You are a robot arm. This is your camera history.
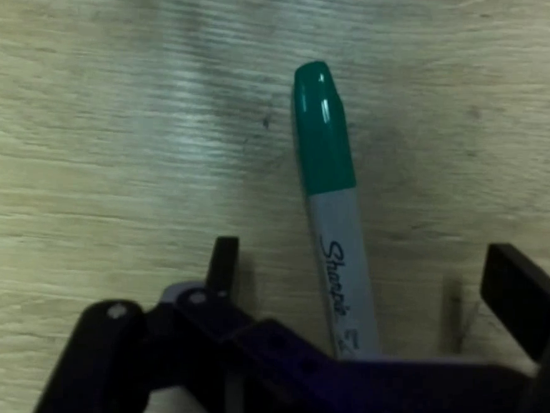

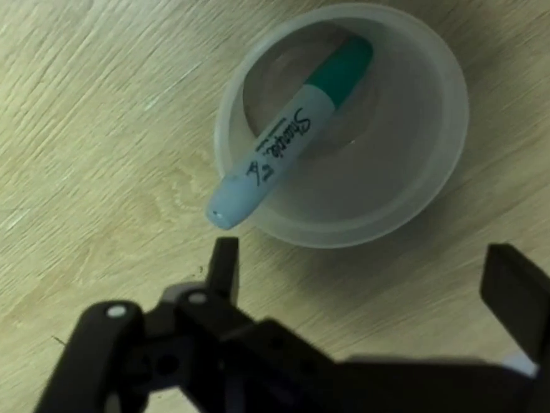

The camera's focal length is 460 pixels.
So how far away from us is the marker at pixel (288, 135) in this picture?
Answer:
roughly 23.5 cm
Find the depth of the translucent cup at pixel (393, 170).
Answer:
roughly 29.0 cm
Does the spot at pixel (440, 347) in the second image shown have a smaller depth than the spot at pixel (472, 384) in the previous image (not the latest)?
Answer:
no
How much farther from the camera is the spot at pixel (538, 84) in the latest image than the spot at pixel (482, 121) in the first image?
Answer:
10.4 cm
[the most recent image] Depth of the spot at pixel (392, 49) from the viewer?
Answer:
roughly 26.1 cm
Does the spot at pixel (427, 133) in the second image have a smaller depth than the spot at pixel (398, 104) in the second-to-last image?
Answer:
no
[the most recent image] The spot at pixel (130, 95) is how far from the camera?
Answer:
roughly 26.8 cm
